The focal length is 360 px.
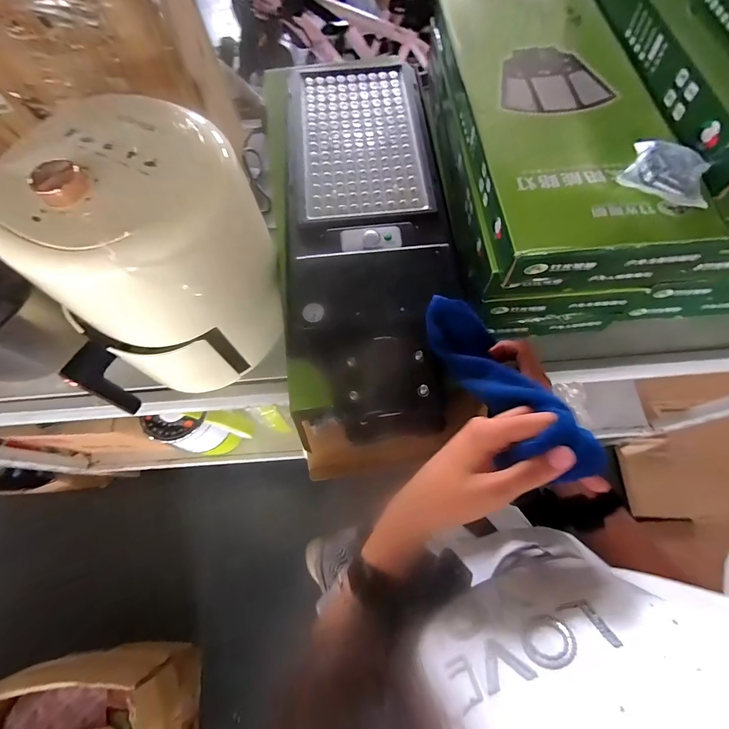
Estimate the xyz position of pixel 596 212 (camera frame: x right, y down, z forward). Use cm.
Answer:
(23.2, -15.2, 36.1)

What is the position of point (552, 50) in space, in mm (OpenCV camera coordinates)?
(252, -421, 483)

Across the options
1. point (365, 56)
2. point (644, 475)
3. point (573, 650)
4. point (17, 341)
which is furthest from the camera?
point (365, 56)

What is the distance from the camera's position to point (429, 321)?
0.398m

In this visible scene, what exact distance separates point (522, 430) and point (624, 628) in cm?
12.0

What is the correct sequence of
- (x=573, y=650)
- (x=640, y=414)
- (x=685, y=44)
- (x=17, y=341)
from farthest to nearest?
(x=640, y=414) > (x=17, y=341) > (x=685, y=44) > (x=573, y=650)

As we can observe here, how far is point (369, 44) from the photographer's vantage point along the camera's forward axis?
2056 mm

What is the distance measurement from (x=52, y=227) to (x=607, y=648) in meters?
0.502

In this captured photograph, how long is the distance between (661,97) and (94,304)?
0.668m

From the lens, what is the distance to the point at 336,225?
0.473m

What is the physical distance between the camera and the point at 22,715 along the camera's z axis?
3.559 ft

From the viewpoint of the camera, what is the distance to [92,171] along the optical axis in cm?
32.8

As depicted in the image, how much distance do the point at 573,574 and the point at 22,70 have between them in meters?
0.764

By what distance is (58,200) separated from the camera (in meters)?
0.318

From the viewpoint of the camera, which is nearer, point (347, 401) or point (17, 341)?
point (347, 401)

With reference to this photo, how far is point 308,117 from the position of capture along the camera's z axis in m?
0.555

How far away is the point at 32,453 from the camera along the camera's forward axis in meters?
1.065

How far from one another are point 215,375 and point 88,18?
0.415 m

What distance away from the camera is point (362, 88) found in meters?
0.580

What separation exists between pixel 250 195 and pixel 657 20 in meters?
0.515

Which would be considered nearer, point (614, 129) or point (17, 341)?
point (614, 129)

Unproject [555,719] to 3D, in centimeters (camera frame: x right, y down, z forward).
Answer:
(9.6, 17.8, 18.1)

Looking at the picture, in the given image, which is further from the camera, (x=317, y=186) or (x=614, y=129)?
(x=317, y=186)
